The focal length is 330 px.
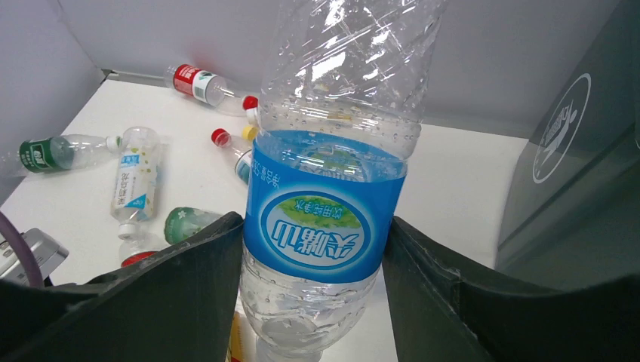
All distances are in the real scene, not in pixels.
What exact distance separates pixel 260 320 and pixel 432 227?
17.66 inches

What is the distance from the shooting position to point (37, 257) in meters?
0.23

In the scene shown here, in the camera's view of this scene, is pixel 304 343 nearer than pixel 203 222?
Yes

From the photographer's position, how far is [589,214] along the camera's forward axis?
0.818 feet

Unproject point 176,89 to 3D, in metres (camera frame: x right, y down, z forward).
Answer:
(-0.302, -0.194, 0.697)

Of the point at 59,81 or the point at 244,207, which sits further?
the point at 59,81

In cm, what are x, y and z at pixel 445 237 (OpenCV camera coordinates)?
(20.4, 9.2, 51.7)

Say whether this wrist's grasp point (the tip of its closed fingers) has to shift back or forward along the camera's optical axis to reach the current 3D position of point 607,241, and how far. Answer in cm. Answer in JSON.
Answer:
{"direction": "forward", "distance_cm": 8.4}

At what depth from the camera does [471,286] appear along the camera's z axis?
6.7 cm

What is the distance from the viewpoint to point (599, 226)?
0.24 meters

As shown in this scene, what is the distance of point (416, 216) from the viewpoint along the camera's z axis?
1.768 ft

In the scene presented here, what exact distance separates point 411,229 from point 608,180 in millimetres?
213

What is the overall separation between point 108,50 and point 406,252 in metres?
0.87

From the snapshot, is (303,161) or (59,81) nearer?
(303,161)

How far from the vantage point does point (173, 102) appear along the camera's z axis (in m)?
0.71

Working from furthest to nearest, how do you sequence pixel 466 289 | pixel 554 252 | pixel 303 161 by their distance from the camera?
1. pixel 554 252
2. pixel 303 161
3. pixel 466 289

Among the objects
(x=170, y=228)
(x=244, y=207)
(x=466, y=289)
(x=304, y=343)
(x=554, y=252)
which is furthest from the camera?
(x=244, y=207)

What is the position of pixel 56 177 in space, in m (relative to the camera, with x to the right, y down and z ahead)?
(-0.507, -0.004, 0.627)

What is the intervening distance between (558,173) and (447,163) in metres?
0.26

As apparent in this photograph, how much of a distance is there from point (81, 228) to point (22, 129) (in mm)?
276

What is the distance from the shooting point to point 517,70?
1.760 ft

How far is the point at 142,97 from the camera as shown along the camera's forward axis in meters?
0.73

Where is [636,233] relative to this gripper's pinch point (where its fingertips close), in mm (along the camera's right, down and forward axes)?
(206, 16, 56)

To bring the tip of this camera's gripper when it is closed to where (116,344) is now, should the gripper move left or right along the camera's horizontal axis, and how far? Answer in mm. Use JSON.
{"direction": "left", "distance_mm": 34}

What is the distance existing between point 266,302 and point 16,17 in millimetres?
809

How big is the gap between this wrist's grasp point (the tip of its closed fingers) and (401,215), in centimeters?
42.0

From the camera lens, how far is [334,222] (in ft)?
0.35
